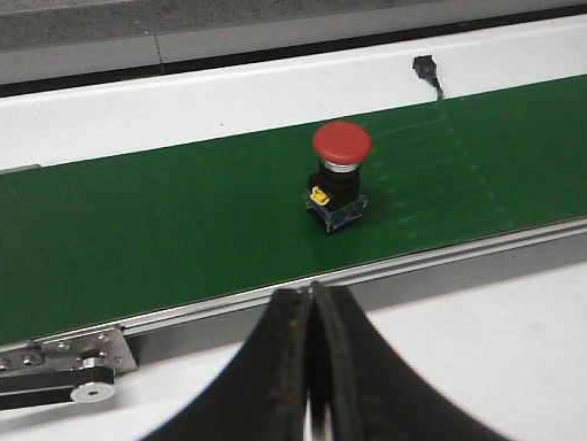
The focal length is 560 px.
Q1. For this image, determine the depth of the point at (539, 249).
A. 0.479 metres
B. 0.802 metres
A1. A. 0.479 metres

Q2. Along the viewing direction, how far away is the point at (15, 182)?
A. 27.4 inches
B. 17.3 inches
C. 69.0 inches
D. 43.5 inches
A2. B. 17.3 inches

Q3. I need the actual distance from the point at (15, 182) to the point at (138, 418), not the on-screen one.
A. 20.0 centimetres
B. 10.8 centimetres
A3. A. 20.0 centimetres

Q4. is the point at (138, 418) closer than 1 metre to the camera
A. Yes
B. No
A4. A. Yes

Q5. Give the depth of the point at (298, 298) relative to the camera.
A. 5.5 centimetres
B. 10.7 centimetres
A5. B. 10.7 centimetres

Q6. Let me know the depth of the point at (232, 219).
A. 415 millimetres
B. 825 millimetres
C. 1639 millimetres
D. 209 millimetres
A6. A. 415 millimetres

